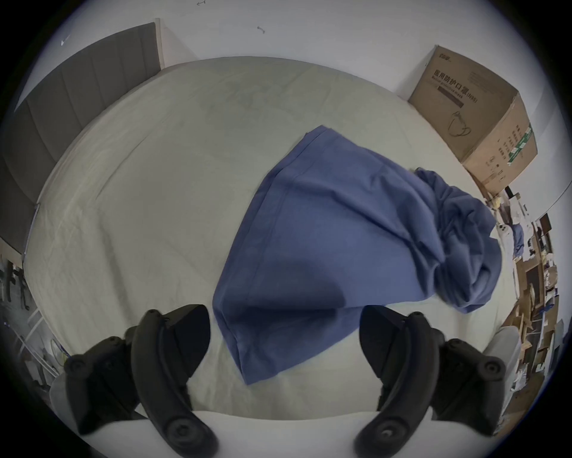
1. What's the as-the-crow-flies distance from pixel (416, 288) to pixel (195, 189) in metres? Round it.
0.25 meters.
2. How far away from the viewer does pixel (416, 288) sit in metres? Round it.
0.13 meters.
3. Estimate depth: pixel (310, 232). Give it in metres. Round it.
0.14 meters.
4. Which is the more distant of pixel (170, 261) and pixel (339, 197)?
Pixel (339, 197).
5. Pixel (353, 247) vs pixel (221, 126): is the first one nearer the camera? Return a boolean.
True
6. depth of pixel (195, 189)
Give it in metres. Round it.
0.16 meters.
